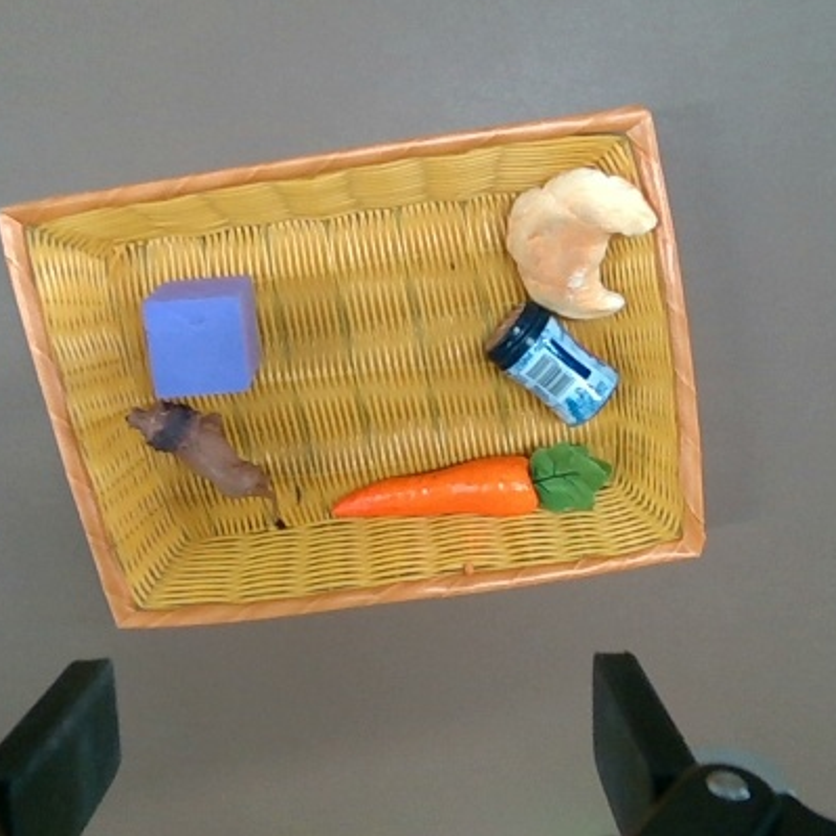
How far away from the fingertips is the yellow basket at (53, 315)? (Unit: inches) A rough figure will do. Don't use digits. sixteen inches
